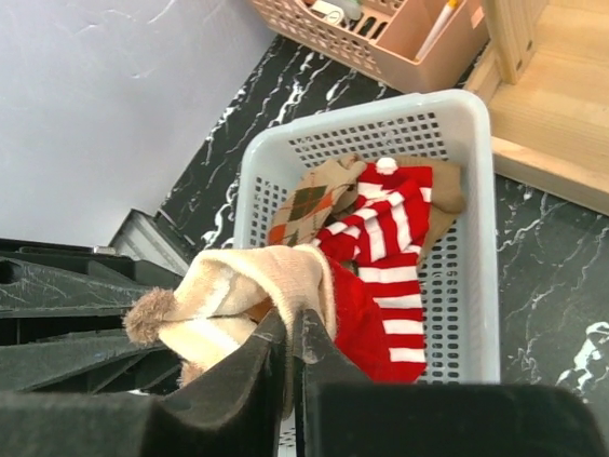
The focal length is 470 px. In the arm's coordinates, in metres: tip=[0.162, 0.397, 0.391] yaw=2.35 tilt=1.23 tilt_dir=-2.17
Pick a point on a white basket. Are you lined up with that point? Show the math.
White basket: pixel (429, 124)
Spot straight below the gripper: (479, 381)
Error right in the picture ≈ -0.006 m
Error up in the picture ≈ 0.243 m
Picture right, in the arm's axes = (cos(yaw), sin(yaw)) = (cos(2.35), sin(2.35)) = (-0.703, 0.711)
Picture up, in the arm's axes = (-sin(yaw), cos(yaw)) = (-0.711, -0.703)
Move = error right × picture right + error up × picture up = -0.006 × (-0.703, 0.711) + 0.243 × (-0.711, -0.703) = (-0.169, -0.175) m
New position = tip + move = (0.162, 0.397) + (-0.169, -0.175) = (-0.007, 0.222) m
Length of the move = √((-0.169)² + (-0.175)²) = 0.243 m
Lined up (within 0.02 m)? 0.243 ≥ 0.02, so no
